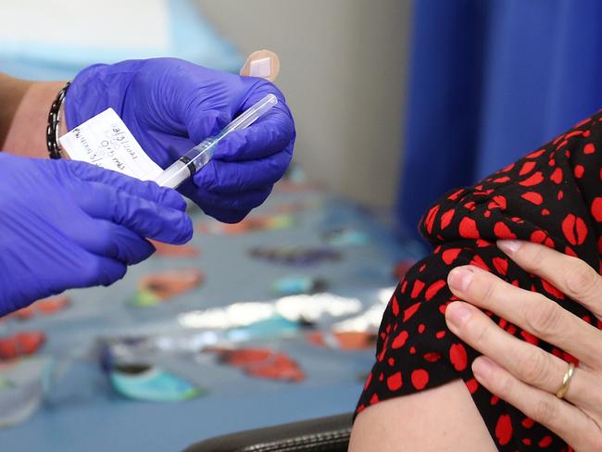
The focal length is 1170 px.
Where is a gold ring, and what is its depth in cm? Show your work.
Location: (566, 381)
Opposite edges: (558, 397), (572, 363)
Apparent span = sqrt((572 - 558)**2 + (397 - 363)**2) = 37 px
Real span ~ 1.8 cm
Depth = focal length * real span / apparent span = 1170 * 1.8 / 37 = 56.9 cm
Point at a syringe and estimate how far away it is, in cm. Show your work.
Location: (210, 144)
Opposite edges: (160, 185), (275, 96)
Apparent span = sqrt((275 - 160)**2 + (185 - 96)**2) = 145 px
Real span ~ 7.6 cm
Depth = focal length * real span / apparent span = 1170 * 7.6 / 145 = 61.3 cm
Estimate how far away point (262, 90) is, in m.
0.647
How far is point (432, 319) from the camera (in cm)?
56.7
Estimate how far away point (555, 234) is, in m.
0.573
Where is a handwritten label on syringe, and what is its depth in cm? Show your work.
Location: (109, 146)
Opposite edges: (71, 130), (161, 171)
Apparent span = sqrt((161 - 71)**2 + (171 - 130)**2) = 99 px
Real span ~ 5.1 cm
Depth = focal length * real span / apparent span = 1170 * 5.1 / 99 = 60.3 cm
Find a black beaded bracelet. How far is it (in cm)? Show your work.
Location: (55, 123)
Opposite edges: (50, 157), (68, 81)
Apparent span = sqrt((68 - 50)**2 + (157 - 81)**2) = 78 px
Real span ~ 4.5 cm
Depth = focal length * real span / apparent span = 1170 * 4.5 / 78 = 67.5 cm
